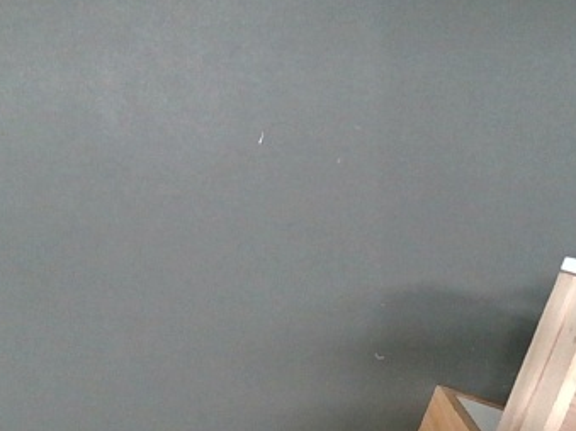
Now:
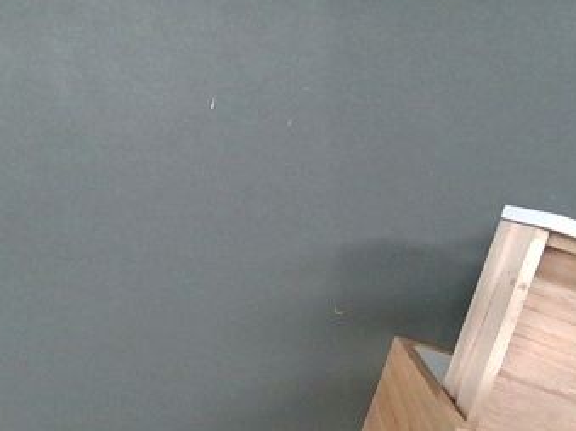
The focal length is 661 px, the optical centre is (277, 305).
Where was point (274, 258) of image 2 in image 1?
[315, 299]
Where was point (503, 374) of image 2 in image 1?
out of view
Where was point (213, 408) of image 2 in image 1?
out of view
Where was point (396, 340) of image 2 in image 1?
[438, 389]
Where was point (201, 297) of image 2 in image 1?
[238, 335]
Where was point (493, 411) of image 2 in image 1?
out of view
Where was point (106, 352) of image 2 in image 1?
[137, 386]
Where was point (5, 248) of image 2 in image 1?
[42, 275]
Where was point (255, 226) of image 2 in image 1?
[298, 265]
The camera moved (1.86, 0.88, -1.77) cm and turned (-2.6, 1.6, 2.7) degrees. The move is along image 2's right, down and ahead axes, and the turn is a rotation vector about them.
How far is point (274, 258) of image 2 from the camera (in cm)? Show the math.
Match in image 1: (315, 299)
Lens distortion: small
Without the rotation = (315, 299) rotated by (2.6, -1.6, -2.7) degrees = (296, 268)
Shift in x = 296 − 274 = 22 px
Pixels from centre = 296 − 277 = 19 px
Depth = (focal length × move right − pixels from centre × move ahead) ÷ shift = (661 × 1.86 − 19 × (-1.77)) ÷ 22 = (1229.46 − (-33.63)) ÷ 22 = 1263.09 ÷ 22 = 57.4 cm
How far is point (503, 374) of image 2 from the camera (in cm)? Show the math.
Match in image 1: out of view, so can't triangulate
Depth by eye ≈ 46.7 cm
